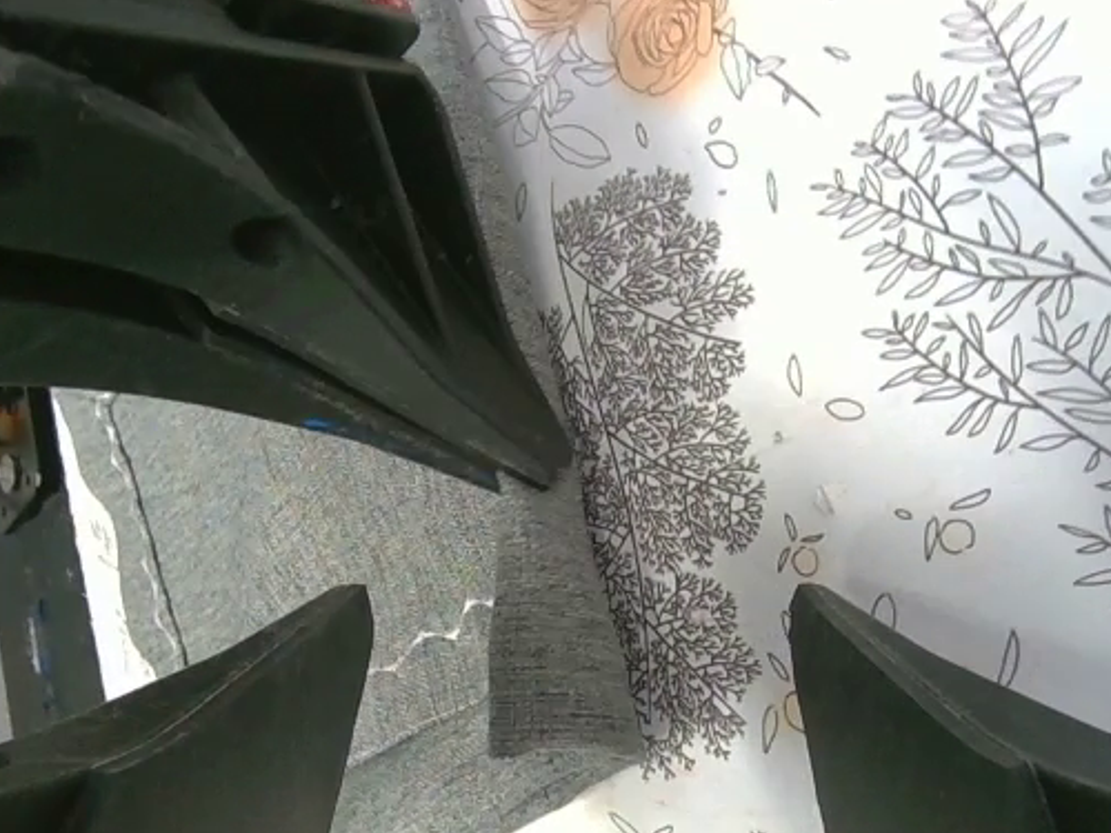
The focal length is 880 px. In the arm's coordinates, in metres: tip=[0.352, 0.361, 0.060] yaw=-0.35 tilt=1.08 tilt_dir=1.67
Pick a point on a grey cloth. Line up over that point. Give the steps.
Grey cloth: pixel (498, 707)
Where the gripper would land: (705, 593)
Gap right in the picture ≈ -0.022 m
Gap up in the picture ≈ -0.021 m
Picture right, in the arm's axes = (cos(yaw), sin(yaw)) = (cos(-0.35), sin(-0.35)) = (0.939, -0.343)
Picture up, in the arm's axes = (-sin(yaw), cos(yaw)) = (0.343, 0.939)
Move = gap right × picture right + gap up × picture up = -0.022 × (0.939, -0.343) + (-0.021) × (0.343, 0.939) = (-0.028, -0.012) m
Goal = tip + move = (0.352, 0.361) + (-0.028, -0.012) = (0.324, 0.349) m
Length of the move = √((-0.028)² + (-0.012)²) = 0.030 m
Lined up already (within 0.02 m)? 0.030 ≥ 0.02, so no
